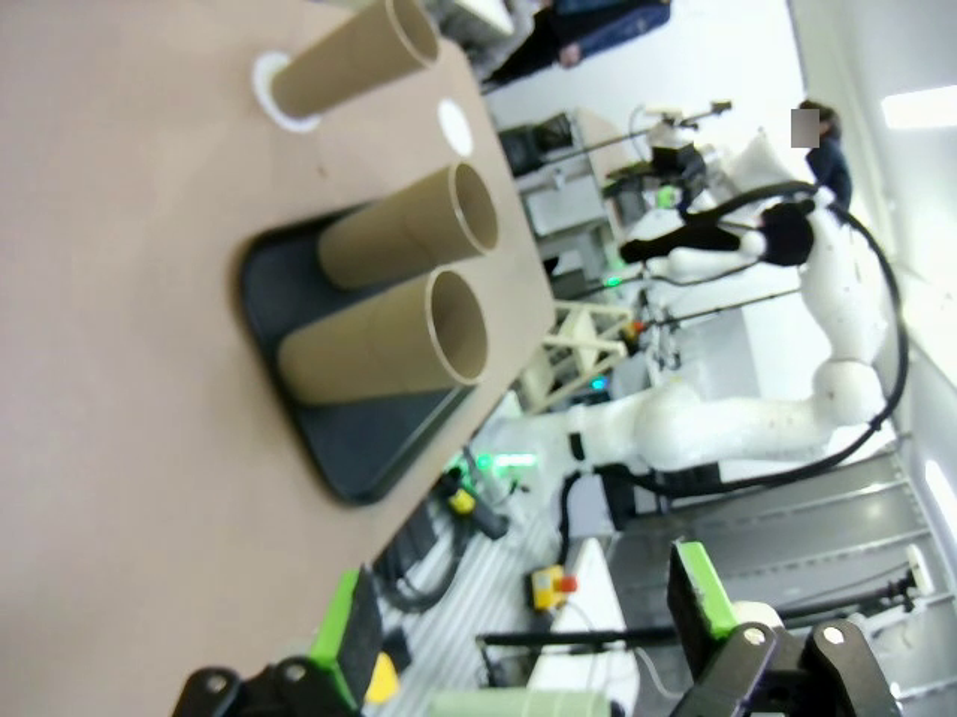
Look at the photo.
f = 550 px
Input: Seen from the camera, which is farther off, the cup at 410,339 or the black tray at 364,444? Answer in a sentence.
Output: In terms of distance to the camera, between the cup at 410,339 and the black tray at 364,444 the larger belongs to the black tray.
